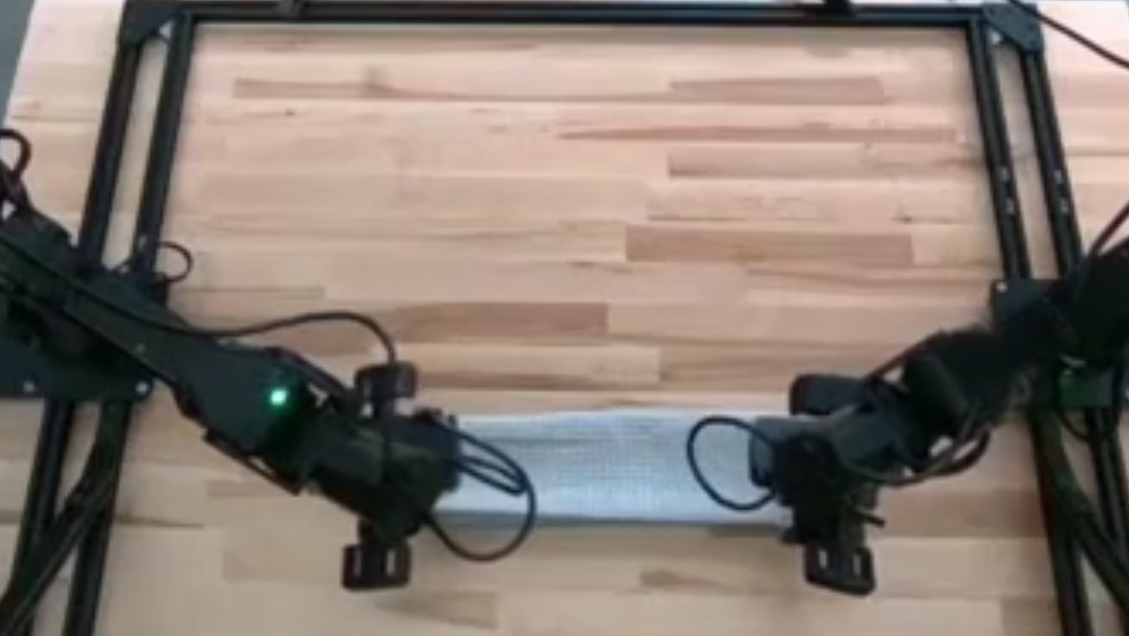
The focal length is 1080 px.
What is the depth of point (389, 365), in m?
0.911
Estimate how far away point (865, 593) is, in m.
0.841
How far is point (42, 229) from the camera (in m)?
0.661
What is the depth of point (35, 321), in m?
0.878
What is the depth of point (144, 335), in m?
0.697
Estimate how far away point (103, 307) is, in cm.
68.3
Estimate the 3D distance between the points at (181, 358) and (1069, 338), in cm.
58.6
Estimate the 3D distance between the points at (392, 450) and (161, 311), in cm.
18.1
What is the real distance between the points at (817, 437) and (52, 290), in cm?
51.8
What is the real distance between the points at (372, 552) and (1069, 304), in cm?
53.6
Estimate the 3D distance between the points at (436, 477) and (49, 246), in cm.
32.8
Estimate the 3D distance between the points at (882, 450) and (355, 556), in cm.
40.7
